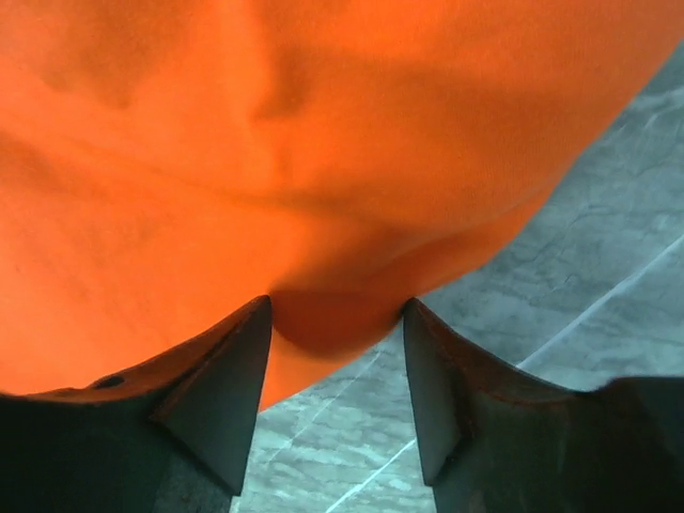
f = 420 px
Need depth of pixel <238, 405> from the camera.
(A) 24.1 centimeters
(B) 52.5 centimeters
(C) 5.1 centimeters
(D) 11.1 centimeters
D
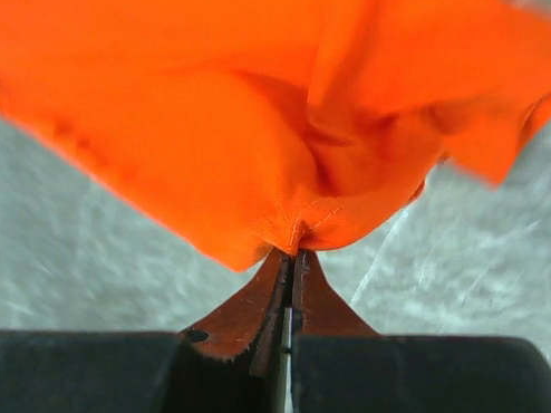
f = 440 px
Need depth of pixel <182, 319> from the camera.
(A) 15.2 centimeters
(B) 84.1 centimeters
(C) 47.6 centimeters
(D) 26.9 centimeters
C
